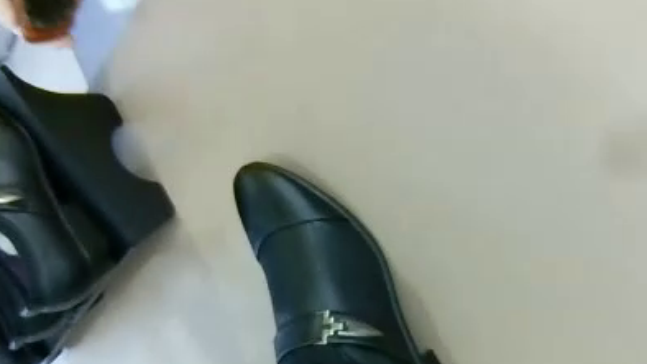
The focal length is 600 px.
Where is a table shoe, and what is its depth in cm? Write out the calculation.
Position in the image: (342, 322)
Edges: (274, 353), (395, 287)
Apparent size = sqrt((395 - 274)**2 + (353 - 287)**2) = 138 px
Actual size ~ 9.9 cm
Distance from the camera = focal length * actual size / apparent size = 600 * 9.9 / 138 = 43.0 cm
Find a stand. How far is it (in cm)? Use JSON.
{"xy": [110, 168], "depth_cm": 54.5}
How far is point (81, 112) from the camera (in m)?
0.541
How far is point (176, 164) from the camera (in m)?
0.556
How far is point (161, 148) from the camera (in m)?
0.562
